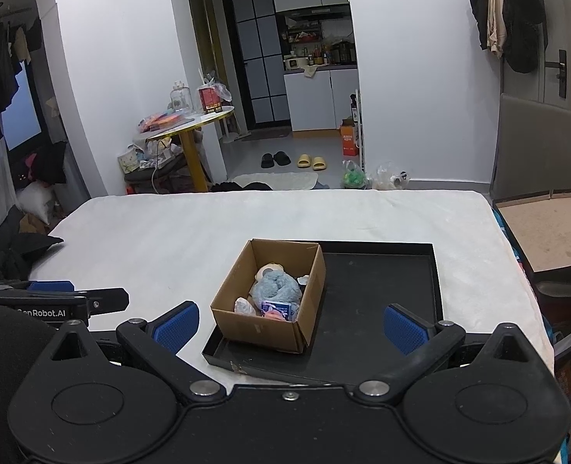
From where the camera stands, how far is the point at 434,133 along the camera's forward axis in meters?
1.505

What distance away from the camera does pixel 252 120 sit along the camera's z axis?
339.3 centimetres

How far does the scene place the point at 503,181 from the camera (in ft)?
2.413

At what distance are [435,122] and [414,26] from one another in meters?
0.587

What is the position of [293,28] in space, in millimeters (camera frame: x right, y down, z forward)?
(85, -2243, 2607)

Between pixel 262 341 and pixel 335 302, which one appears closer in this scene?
pixel 262 341

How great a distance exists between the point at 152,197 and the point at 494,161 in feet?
6.453

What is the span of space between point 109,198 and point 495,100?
2.220 meters

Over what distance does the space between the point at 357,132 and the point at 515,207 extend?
149.0cm

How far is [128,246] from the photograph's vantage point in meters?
0.864

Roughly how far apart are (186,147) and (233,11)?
2485 mm

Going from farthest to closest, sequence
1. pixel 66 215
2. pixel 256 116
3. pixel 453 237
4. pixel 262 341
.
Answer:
1. pixel 256 116
2. pixel 66 215
3. pixel 453 237
4. pixel 262 341

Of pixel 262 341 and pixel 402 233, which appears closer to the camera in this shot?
pixel 262 341

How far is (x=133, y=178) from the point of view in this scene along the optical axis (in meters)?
1.651

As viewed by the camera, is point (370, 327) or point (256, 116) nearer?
point (370, 327)

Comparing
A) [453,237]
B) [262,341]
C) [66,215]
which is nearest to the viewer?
[262,341]

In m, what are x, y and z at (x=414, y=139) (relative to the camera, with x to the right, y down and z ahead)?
(0.783, -0.563, 1.568)

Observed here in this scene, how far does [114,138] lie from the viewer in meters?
1.606

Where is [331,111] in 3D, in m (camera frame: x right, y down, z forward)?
(0.452, -1.195, 2.674)

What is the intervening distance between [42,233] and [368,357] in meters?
2.728

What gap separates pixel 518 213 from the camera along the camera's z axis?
64.5 centimetres

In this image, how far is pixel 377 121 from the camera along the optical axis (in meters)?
1.569

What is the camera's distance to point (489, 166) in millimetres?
1491
